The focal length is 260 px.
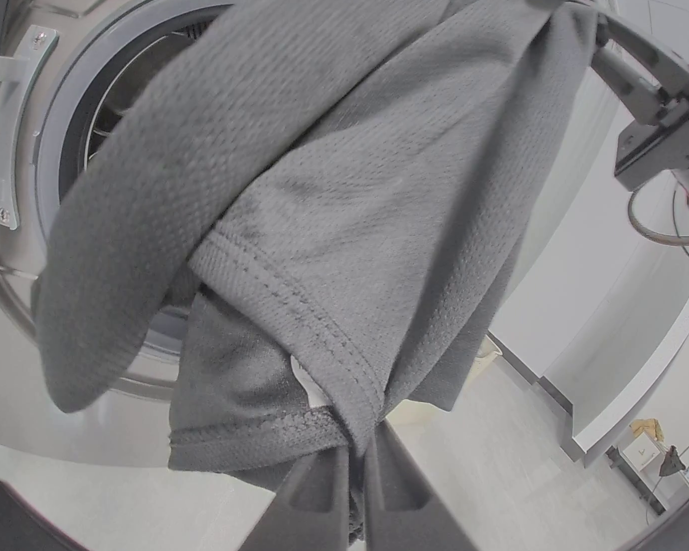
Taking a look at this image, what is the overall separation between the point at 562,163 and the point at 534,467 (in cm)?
188.4

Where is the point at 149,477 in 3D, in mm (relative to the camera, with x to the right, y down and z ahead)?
(-320, 328, 292)

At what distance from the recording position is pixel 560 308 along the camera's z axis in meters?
1.781

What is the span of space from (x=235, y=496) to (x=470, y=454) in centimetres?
81.4

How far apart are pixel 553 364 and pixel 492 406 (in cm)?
121.6

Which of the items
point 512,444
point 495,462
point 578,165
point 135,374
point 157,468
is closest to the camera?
point 135,374

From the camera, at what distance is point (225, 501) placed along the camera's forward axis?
33.6 centimetres

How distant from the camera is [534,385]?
190.3 cm

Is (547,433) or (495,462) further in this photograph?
(547,433)

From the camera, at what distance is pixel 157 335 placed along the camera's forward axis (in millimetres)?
207

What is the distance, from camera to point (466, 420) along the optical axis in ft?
3.147

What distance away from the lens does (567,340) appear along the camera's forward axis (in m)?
1.711

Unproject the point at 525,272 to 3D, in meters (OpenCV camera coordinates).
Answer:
(1.603, -0.027, 2.011)

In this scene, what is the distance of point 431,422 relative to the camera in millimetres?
838

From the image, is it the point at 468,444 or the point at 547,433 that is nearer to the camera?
the point at 468,444

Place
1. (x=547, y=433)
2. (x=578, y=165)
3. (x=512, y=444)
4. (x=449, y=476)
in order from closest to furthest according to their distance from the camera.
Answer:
(x=449, y=476), (x=512, y=444), (x=547, y=433), (x=578, y=165)

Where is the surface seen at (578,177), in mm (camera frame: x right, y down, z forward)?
(1927, -815, 1596)

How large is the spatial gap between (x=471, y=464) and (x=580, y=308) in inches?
71.04

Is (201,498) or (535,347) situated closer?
(201,498)

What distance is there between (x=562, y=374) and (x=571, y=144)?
1.870 m

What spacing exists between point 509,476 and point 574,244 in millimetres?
1936

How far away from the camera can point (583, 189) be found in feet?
5.467

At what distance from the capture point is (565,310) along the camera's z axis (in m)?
1.749
